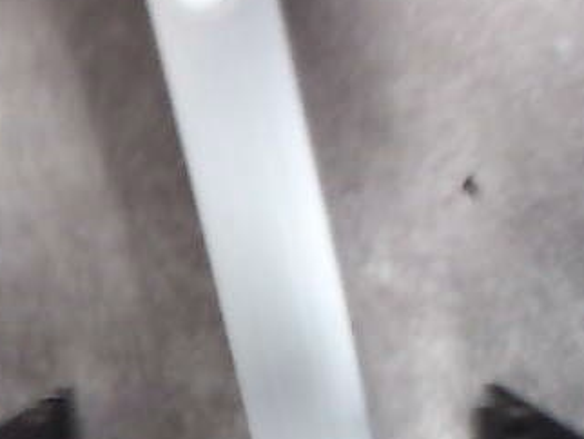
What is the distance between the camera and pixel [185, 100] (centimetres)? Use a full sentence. Looking through the camera, pixel [185, 100] is about 12.4 centimetres away.
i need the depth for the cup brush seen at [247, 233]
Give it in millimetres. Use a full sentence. The cup brush seen at [247, 233] lies at roughly 123 millimetres from the camera.
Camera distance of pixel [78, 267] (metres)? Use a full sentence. Seen from the camera, pixel [78, 267] lies at a depth of 0.137 metres.
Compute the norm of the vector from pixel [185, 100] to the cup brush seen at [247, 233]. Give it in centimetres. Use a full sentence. The 3D distance between pixel [185, 100] and the cup brush seen at [247, 233] comes to 2.2 centimetres.
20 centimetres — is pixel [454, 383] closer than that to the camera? yes
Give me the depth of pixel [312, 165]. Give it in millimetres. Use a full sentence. Pixel [312, 165] is at a depth of 128 millimetres.
